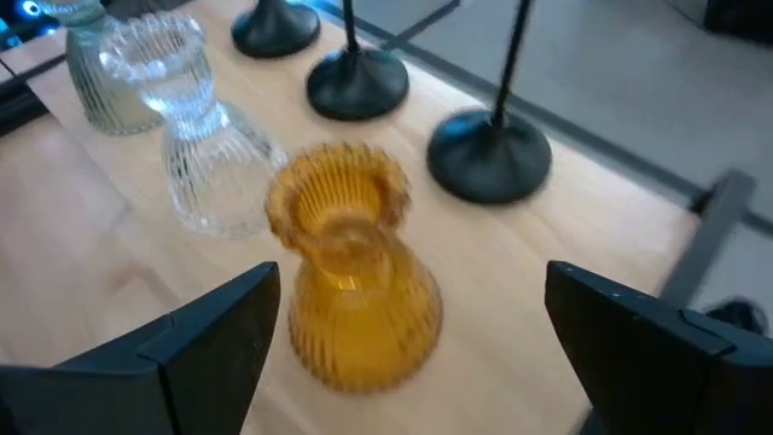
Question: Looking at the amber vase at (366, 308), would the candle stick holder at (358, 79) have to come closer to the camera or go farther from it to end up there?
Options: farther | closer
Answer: closer

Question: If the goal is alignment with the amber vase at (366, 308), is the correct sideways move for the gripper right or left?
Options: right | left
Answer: left

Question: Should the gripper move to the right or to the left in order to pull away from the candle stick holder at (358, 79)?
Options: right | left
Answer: right

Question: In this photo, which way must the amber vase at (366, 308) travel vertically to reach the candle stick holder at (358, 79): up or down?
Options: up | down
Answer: up

